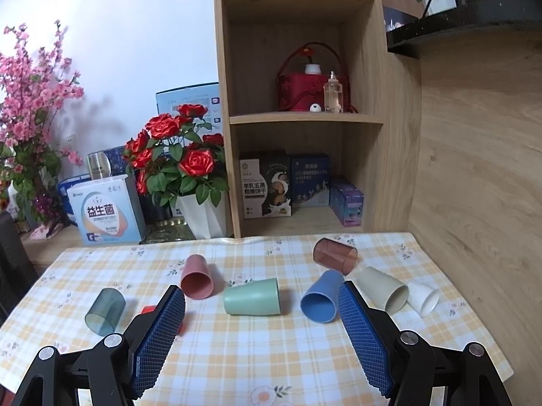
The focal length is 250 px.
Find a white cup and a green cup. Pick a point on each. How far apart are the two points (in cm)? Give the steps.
White cup: pixel (423, 298), depth ≈ 40.6 cm
Green cup: pixel (255, 298), depth ≈ 45.2 cm
Gap in the image plane ≈ 33.0 cm
Depth gap = 45.2 - 40.6 = 4.6 cm
Distance = sqrt(gap in the image plane^2 + depth gap^2) = sqrt(33.0^2 + 4.6^2) = 33.3 cm
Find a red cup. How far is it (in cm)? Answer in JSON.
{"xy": [196, 285], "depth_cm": 54.9}
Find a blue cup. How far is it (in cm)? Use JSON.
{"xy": [318, 304], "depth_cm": 47.6}
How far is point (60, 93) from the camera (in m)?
0.655
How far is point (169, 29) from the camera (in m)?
0.727
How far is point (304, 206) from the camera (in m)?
0.985
